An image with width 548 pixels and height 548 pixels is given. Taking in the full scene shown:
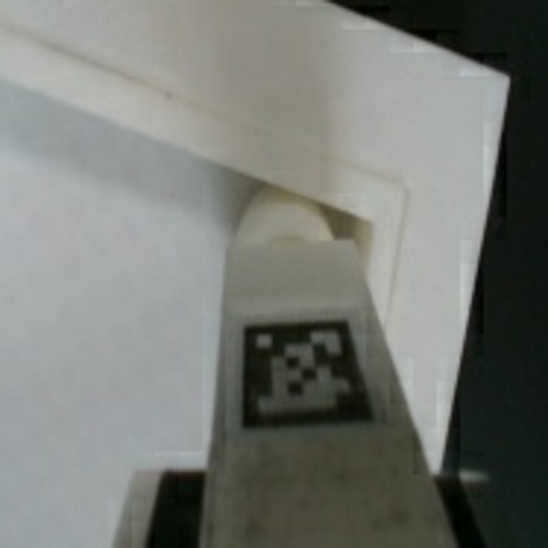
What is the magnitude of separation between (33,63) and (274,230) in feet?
0.205

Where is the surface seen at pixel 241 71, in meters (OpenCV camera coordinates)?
(-0.008, -0.028, 0.112)

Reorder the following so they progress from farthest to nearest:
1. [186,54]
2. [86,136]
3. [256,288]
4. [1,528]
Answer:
[1,528] → [86,136] → [186,54] → [256,288]

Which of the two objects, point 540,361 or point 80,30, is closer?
point 80,30

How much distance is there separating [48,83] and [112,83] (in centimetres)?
1.6

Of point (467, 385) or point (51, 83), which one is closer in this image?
point (51, 83)

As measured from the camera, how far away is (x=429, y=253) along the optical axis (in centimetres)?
11.9

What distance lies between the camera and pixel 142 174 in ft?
0.464

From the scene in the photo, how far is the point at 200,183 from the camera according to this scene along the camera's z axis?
0.466 feet

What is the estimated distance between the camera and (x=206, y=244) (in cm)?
14.5

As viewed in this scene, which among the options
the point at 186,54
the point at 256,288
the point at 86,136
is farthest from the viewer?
the point at 86,136

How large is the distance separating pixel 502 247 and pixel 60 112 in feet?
0.455

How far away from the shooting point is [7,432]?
15.4 cm

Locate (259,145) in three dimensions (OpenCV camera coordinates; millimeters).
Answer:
(-4, -18, 115)

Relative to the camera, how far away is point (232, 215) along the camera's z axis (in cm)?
14.4

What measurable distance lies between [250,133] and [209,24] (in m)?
0.017

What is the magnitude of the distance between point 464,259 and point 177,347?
8.8 cm

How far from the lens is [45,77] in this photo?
0.112m

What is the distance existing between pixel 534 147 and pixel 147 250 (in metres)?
0.121

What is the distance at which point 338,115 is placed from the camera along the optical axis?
0.374 ft

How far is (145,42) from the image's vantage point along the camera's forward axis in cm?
11.1

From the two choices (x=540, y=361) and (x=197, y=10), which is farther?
(x=540, y=361)

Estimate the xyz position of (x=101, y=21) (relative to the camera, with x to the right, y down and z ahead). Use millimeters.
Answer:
(-41, -34, 110)
